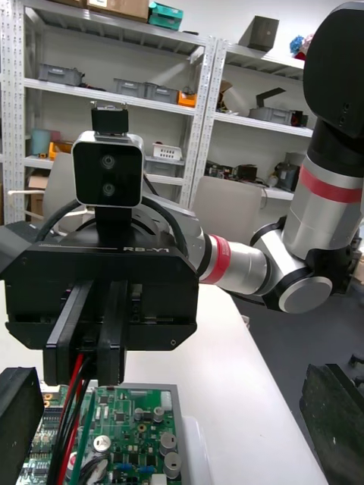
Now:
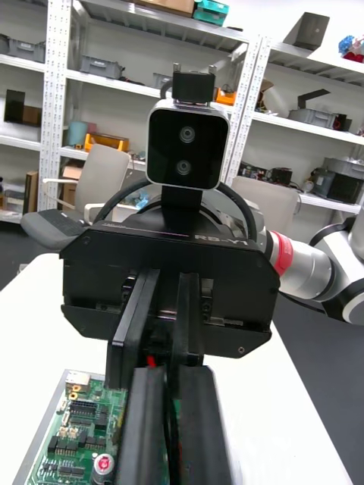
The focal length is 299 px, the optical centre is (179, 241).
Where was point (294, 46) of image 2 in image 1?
[249, 48]
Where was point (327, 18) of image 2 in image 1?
[277, 21]
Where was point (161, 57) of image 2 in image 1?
[120, 62]
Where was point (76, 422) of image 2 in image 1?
[49, 427]
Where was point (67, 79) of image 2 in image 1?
[26, 88]
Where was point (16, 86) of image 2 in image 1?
out of view
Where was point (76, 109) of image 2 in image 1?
[37, 117]
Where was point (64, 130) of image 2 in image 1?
[26, 140]
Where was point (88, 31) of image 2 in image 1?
[44, 37]
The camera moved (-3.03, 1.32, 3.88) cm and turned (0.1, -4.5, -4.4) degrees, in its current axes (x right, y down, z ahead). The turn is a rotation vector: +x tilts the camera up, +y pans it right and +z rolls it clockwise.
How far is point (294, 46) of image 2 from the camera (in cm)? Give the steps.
Match in image 1: (249, 48)
Lens distortion: small
Corrected for the turn = (249, 48) rotated by (-0.1, 4.5, 4.4) degrees = (289, 51)
Shift in x = 289 - 294 = -5 px, too small to triangulate
Depth: about 216.8 cm
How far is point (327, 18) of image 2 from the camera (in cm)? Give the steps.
Match in image 1: (277, 21)
Lens distortion: too large to triangulate
Depth: about 200.6 cm
